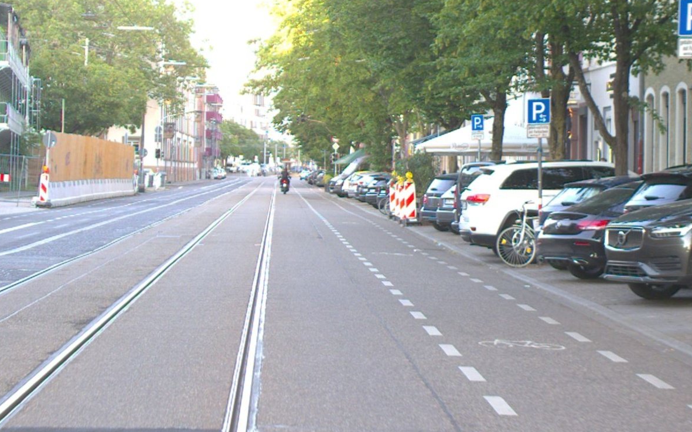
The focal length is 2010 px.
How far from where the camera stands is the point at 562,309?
23.2 meters

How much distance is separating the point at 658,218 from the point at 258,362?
836 centimetres

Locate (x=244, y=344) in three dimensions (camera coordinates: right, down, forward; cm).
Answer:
(-87, 110, 1724)

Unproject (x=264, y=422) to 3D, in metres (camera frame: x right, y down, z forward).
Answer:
(-0.48, 1.22, 11.95)

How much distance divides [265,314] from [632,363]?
480 centimetres

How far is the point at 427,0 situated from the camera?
52880 millimetres

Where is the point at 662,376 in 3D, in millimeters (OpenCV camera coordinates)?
(2511, 1264, 15943)

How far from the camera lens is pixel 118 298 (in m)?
22.7

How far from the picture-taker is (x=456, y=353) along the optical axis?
17190 millimetres

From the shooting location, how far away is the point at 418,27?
181 feet

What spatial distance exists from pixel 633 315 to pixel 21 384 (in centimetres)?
964

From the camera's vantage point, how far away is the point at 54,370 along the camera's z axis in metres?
14.9

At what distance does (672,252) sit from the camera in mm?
22444

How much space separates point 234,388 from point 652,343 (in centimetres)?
643

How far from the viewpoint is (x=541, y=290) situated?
27.1 metres

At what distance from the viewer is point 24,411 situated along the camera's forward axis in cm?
1259
